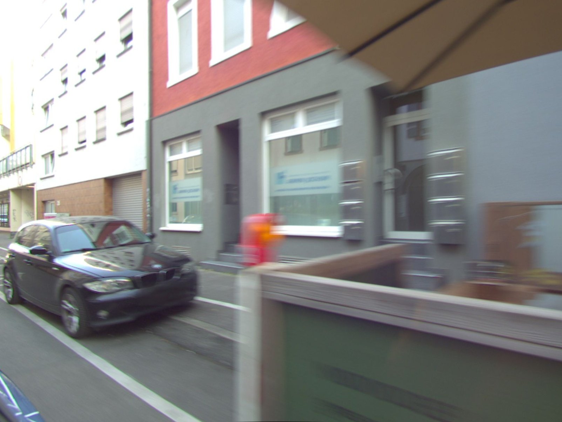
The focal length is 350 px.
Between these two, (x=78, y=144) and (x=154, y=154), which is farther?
(x=78, y=144)

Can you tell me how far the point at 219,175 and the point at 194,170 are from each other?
1.87 meters

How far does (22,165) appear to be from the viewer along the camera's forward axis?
20.1 m

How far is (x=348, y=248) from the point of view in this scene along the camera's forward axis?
19.5 feet

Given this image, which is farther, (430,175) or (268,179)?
(268,179)

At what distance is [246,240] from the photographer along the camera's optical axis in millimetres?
7632

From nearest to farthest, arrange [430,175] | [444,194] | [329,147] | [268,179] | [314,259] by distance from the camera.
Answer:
[444,194], [430,175], [314,259], [329,147], [268,179]

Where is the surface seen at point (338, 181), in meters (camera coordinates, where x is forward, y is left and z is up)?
(6.38, -1.05, 0.52)

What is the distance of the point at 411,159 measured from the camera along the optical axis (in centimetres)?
598

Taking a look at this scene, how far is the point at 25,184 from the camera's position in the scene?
785 inches

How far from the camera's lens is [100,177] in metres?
13.1

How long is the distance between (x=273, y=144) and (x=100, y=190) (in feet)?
28.2

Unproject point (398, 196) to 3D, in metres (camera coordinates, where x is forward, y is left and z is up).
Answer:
(6.01, -2.02, 0.25)

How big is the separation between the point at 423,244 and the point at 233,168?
4989 mm

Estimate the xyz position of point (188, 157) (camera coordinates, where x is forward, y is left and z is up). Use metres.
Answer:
(9.41, 2.49, 1.39)

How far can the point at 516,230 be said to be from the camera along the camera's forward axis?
4179 millimetres

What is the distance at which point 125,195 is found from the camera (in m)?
12.5

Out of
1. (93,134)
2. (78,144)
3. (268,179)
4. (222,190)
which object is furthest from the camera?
(78,144)

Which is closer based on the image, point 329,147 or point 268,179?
point 329,147

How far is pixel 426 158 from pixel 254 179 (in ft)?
11.3

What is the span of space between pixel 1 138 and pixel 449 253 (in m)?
36.4

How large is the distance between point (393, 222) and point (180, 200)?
613cm

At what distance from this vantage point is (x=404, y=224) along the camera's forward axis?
19.9ft
